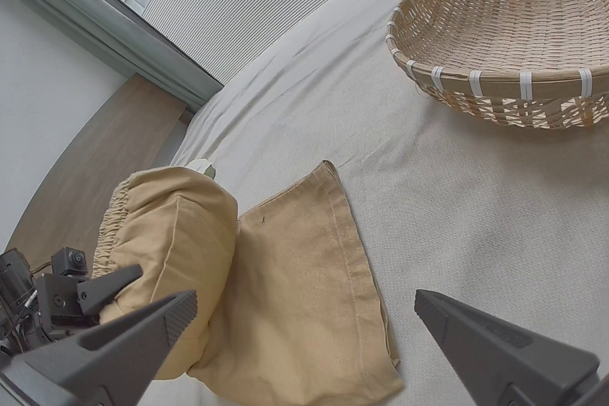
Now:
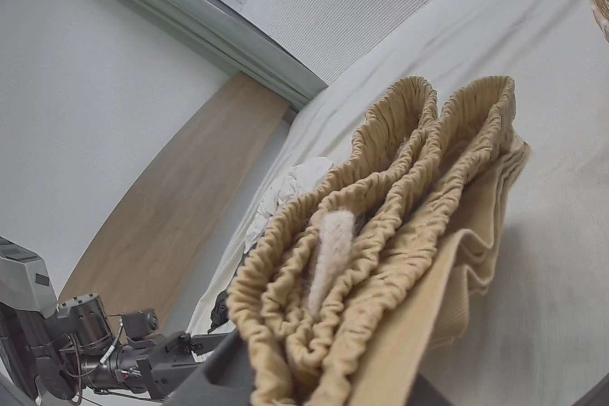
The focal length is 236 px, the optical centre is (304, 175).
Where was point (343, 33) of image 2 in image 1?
[237, 36]
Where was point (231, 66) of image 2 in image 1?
[127, 69]
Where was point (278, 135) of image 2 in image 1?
[175, 137]
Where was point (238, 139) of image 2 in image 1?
[134, 144]
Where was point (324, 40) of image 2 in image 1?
[219, 43]
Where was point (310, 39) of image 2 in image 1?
[206, 42]
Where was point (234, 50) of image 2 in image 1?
[131, 52]
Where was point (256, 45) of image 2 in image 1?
[152, 48]
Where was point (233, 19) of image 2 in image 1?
[130, 21]
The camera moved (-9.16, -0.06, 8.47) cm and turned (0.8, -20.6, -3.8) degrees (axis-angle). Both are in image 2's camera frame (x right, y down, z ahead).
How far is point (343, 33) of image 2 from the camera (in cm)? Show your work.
Match in image 1: (237, 36)
Lens distortion: too large to triangulate
Depth by eye ~ 112.9 cm
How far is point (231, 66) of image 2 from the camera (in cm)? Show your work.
Match in image 1: (127, 69)
Lens distortion: too large to triangulate
Depth by eye ~ 134.5 cm
